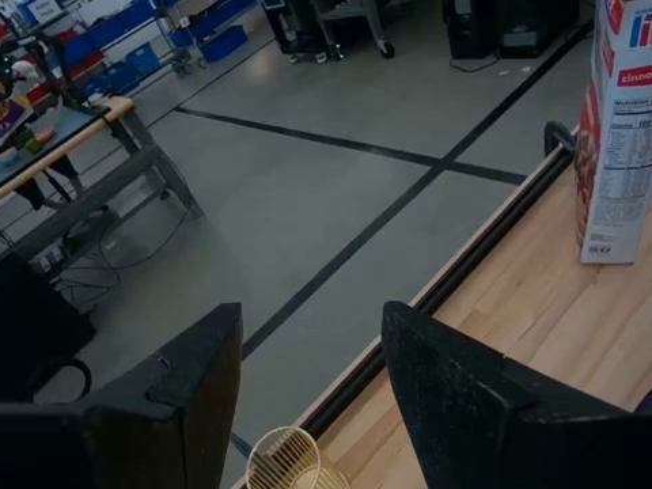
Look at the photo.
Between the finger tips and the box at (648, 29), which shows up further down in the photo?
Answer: the finger tips
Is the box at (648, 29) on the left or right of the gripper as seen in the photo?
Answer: right
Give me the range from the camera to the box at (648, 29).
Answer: 0.364 m
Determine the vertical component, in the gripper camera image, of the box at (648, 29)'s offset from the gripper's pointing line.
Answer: up 0.104 m
